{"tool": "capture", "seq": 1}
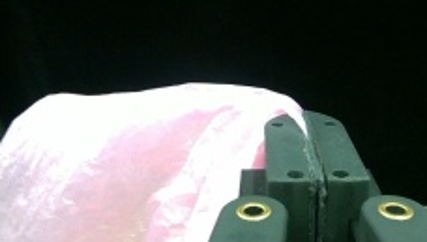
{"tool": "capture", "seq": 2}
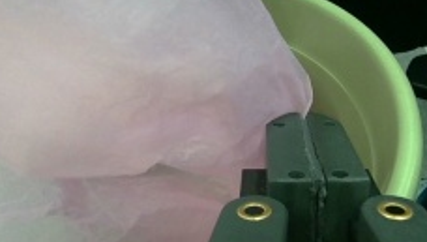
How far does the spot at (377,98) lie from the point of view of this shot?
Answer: 17 centimetres.
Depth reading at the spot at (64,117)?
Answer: 18 centimetres.
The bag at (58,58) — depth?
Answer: 18 centimetres.
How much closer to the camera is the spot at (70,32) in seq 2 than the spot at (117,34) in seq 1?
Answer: 117 centimetres.
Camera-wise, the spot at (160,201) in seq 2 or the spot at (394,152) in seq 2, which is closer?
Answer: The spot at (394,152) in seq 2.
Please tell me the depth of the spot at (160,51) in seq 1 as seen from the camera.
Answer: 133 centimetres.
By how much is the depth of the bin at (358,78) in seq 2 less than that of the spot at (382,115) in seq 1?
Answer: 106 centimetres.
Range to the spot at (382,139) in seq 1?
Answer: 128 centimetres.
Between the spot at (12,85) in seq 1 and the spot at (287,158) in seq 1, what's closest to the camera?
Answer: The spot at (287,158) in seq 1.
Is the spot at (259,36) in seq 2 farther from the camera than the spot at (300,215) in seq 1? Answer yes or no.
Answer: Yes.
